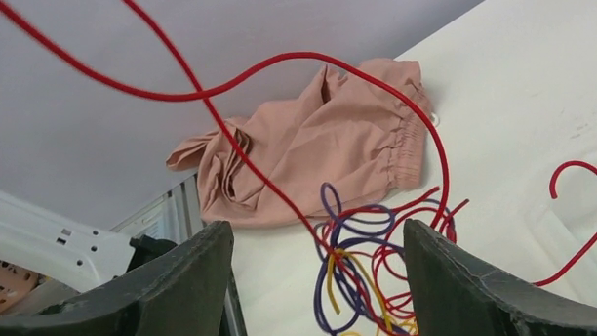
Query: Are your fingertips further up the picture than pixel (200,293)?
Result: Yes.
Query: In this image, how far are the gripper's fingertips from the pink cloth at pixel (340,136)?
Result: Estimated at 16.7 inches.
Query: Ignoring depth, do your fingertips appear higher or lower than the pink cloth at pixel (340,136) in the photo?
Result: In the photo, the fingertips appear lower than the pink cloth at pixel (340,136).
